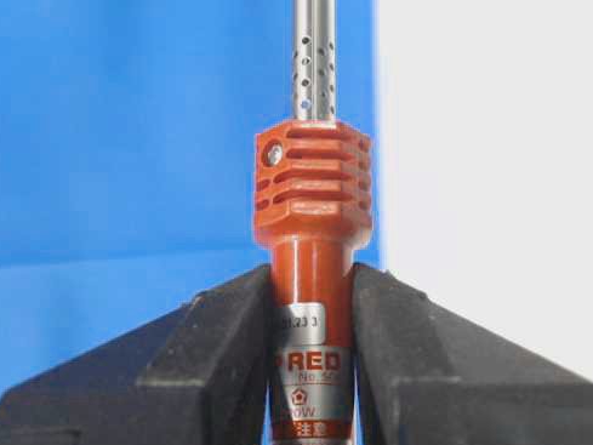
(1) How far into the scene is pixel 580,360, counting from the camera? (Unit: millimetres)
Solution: 226 mm
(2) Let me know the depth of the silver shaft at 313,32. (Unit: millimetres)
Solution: 160 mm
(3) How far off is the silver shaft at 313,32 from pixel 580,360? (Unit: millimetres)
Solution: 129 mm
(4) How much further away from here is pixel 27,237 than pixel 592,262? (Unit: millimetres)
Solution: 50 mm
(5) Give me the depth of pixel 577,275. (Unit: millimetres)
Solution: 229 mm
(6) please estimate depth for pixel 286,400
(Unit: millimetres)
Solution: 144 mm
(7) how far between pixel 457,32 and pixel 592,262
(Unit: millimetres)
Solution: 83 mm
